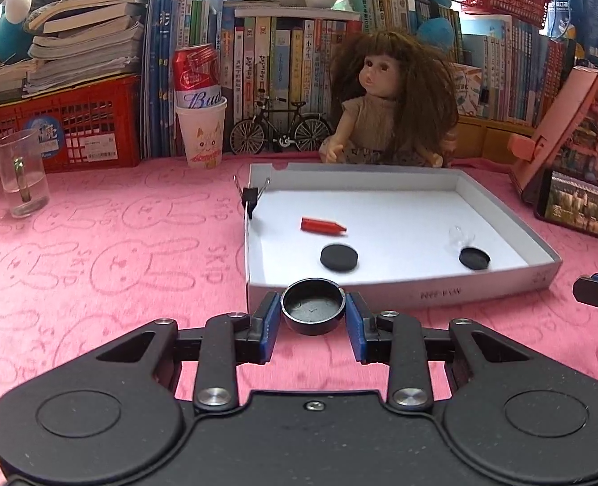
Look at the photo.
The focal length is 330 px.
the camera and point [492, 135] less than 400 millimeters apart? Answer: no
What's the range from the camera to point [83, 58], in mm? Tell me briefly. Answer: The depth of point [83, 58] is 375 millimeters.
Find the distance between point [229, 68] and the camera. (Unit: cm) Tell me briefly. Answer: Along the camera's viewing axis, point [229, 68] is 48.7 centimeters out.
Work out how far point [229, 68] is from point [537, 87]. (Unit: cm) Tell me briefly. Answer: distance from point [229, 68] to point [537, 87] is roughly 66.3 centimeters
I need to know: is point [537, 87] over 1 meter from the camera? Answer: no
